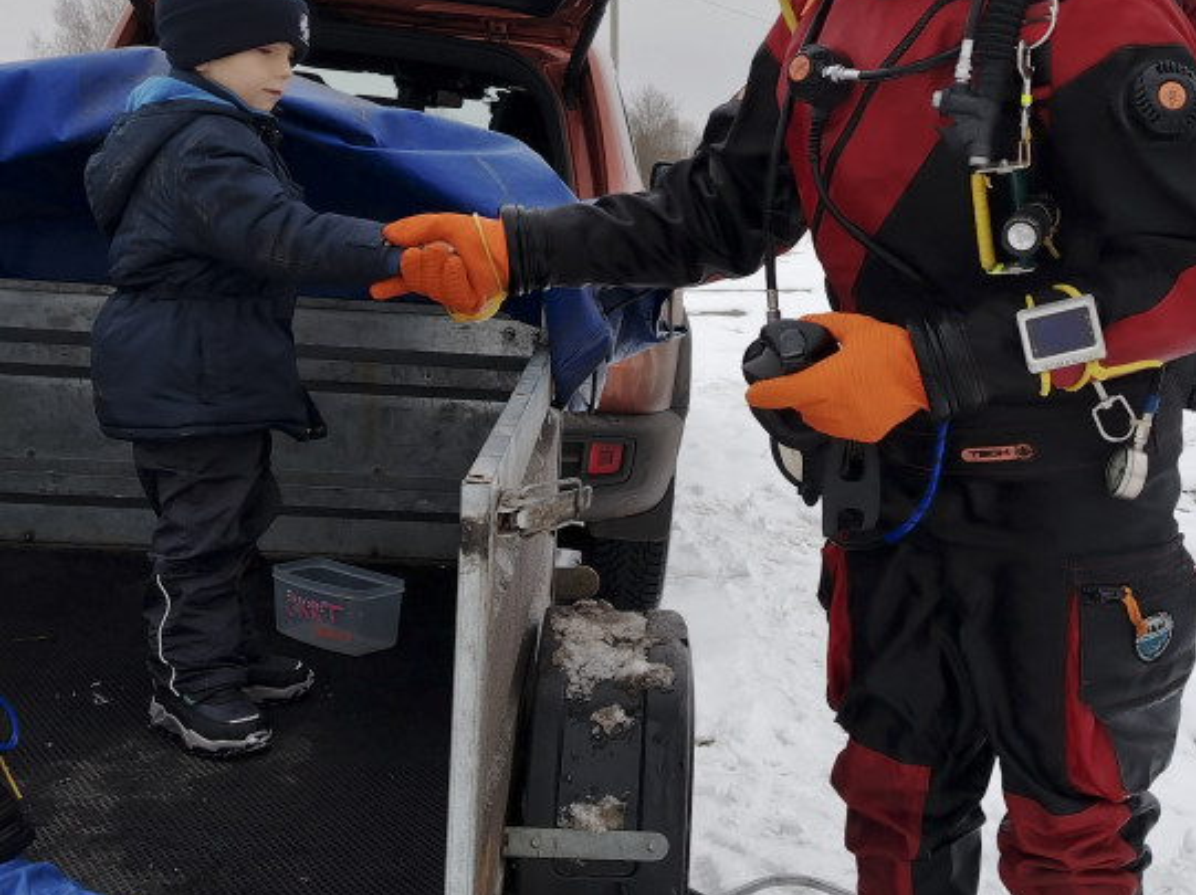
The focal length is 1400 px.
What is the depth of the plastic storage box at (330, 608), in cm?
305.1
